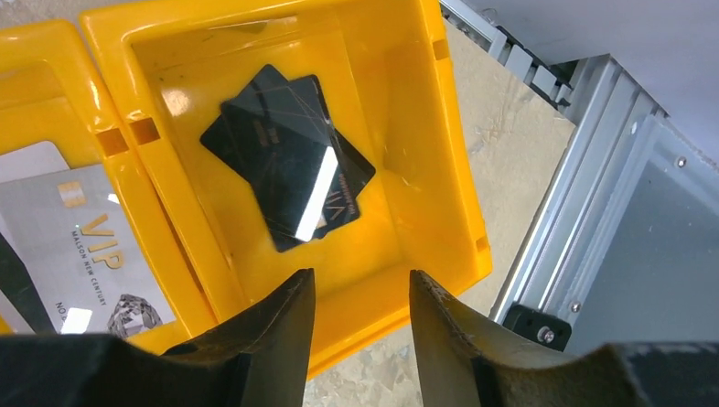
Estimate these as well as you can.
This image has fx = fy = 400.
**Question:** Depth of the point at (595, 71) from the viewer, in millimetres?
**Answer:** 305 millimetres.

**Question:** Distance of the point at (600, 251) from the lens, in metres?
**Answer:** 0.336 metres.

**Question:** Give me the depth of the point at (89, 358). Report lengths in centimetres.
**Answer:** 3.2 centimetres.

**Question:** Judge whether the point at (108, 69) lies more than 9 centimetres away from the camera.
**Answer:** Yes.

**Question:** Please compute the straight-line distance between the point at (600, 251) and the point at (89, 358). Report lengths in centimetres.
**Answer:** 38.2 centimetres.

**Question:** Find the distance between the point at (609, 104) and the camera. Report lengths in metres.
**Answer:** 0.313 metres.

